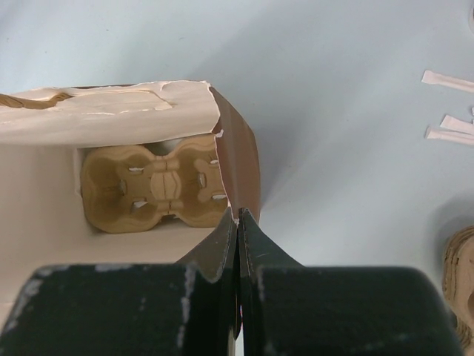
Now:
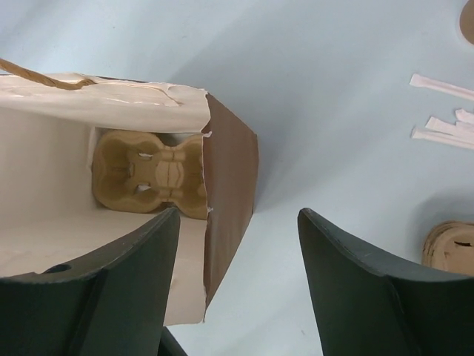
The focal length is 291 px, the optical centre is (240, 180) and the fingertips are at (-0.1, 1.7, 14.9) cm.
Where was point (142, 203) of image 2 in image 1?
[142, 221]
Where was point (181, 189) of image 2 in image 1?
[180, 199]
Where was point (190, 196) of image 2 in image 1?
[191, 205]
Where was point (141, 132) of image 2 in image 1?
[128, 145]
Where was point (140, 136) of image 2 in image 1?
[127, 150]
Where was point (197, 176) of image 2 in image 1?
[195, 183]
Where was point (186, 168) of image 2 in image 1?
[182, 176]
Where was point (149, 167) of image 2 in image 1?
[142, 181]
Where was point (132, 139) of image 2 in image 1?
[119, 154]
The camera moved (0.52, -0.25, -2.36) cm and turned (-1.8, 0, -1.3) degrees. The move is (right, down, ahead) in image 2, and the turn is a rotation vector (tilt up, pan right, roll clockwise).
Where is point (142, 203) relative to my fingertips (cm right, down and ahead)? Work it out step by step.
Same point in image 1: (142, 221)
Lens distortion: small
With the camera's turn undone = (142, 221) rotated by (1.8, 0, 1.3) degrees = (142, 209)
Disparity in y = 209 - 203 = 6 px, too small to triangulate
Depth ≈ 37.6 cm
Right of the camera = (x - centre x) * depth / focal length = (142 - 240) * 37.6 / 291 = -12.7 cm
Down from the camera = (y - centre y) * depth / focal length = (203 - 180) * 37.6 / 291 = 3.0 cm
Offset = (right, down, depth) - fingertips = (-12.7, 3.0, 37.6) - (-0.1, 1.7, 14.9) = (-12.6, 1.3, 22.7) cm
Is that point where the fingertips would close? no
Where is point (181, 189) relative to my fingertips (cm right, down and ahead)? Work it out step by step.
Same point in image 1: (180, 199)
Lens distortion: small
With the camera's turn undone = (180, 199) rotated by (1.8, 0, 1.3) degrees = (180, 188)
Disparity in x = 180 - 181 = -1 px, too small to triangulate
Depth ≈ 37.2 cm
Right of the camera = (x - centre x) * depth / focal length = (181 - 240) * 37.2 / 291 = -7.5 cm
Down from the camera = (y - centre y) * depth / focal length = (189 - 180) * 37.2 / 291 = 1.2 cm
Offset = (right, down, depth) - fingertips = (-7.5, 1.2, 37.2) - (-0.1, 1.7, 14.9) = (-7.4, -0.5, 22.3) cm
Is that point where the fingertips would close? no
